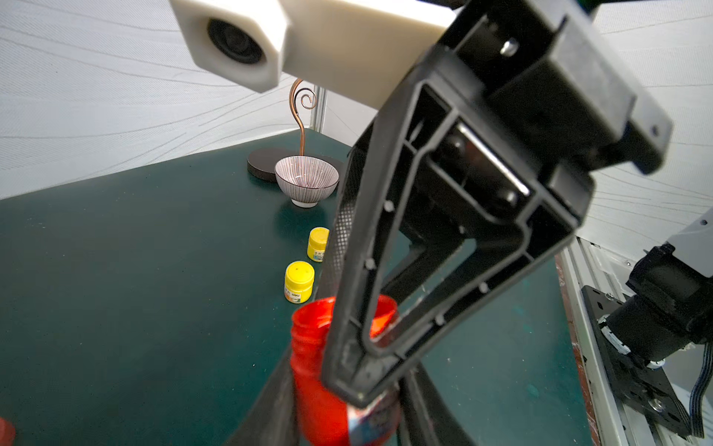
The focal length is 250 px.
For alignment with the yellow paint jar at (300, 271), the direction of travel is left.
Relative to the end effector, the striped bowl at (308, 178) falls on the left.
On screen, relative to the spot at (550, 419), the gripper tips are higher.
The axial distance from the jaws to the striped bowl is 15.5in.
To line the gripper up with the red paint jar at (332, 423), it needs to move 0.2in to the left.
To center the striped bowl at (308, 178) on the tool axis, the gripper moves 3.4in to the left and 2.7in down.
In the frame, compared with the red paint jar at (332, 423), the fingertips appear higher.
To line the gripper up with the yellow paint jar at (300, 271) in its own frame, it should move 2.3in to the left and 3.7in down.
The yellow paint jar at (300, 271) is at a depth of 11.2in.
